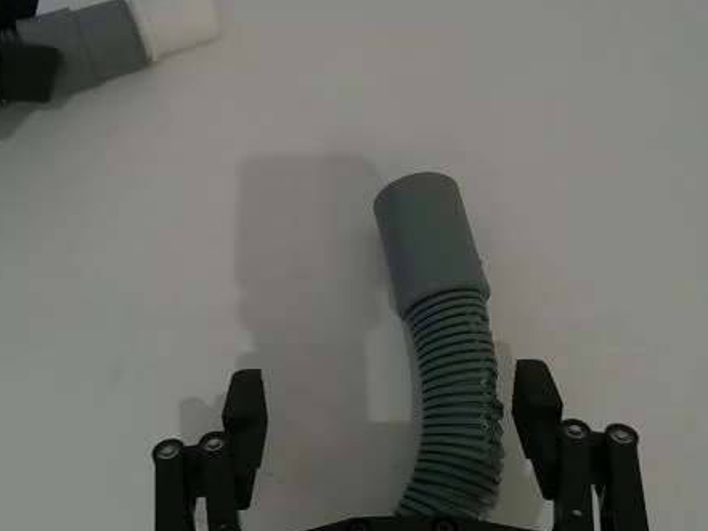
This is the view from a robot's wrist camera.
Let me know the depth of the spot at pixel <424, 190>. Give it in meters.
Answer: The depth is 0.181 m.
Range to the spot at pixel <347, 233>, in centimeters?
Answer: Estimated at 20.5 cm.
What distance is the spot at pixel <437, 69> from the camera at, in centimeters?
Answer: Around 22.4 cm.
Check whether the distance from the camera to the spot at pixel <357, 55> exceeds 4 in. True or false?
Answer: true
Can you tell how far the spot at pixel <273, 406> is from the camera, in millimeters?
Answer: 188 mm.
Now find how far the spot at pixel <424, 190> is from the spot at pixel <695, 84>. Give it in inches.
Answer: Close to 4.8 in.
